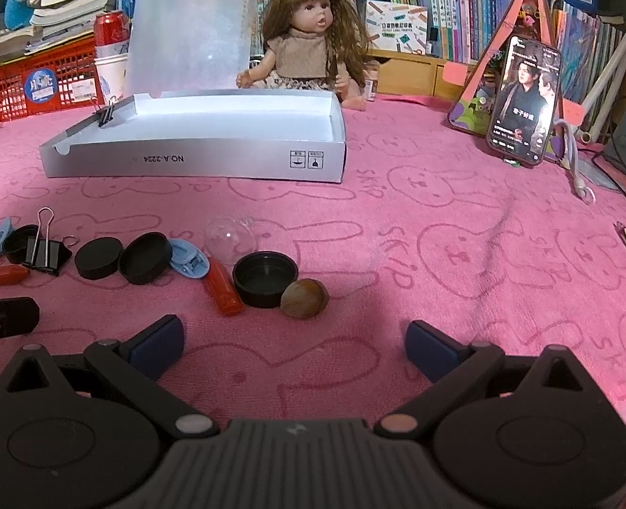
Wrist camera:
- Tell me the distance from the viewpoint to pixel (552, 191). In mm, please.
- around 324 millimeters
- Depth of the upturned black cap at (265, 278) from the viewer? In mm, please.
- around 185 millimeters
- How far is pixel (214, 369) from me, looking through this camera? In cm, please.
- around 14.3 centimeters
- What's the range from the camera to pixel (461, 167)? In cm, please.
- around 34.7 centimeters
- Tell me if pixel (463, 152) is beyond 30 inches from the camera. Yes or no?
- no
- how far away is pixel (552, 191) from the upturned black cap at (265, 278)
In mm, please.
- around 336 millimeters
